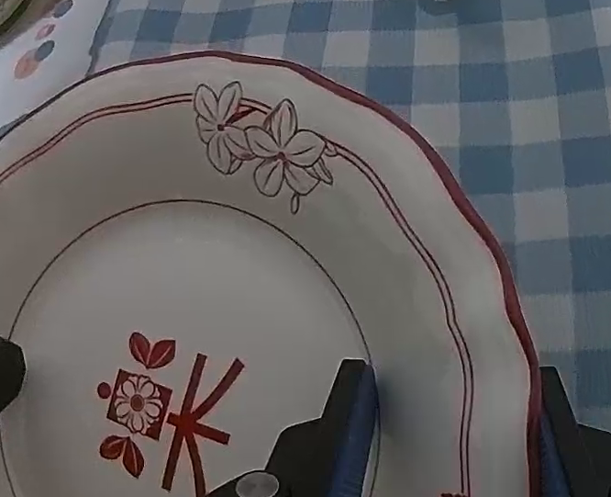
The distance between the camera and the point at x=407, y=326 comes out to 0.12 m.
The range from the camera to the point at x=437, y=460 is 0.10 m.
distance from the point at x=407, y=326 to the point at x=396, y=77 is roughly 0.08 m
Between the point at x=483, y=178 and the point at x=418, y=15, the more distant from the lens is the point at x=418, y=15.
Seen from the camera, the point at x=451, y=487 lies at a depth of 0.10 m.
Measured in 3D, the distance from the point at x=437, y=460 to the point at x=418, y=15 is 0.14 m.
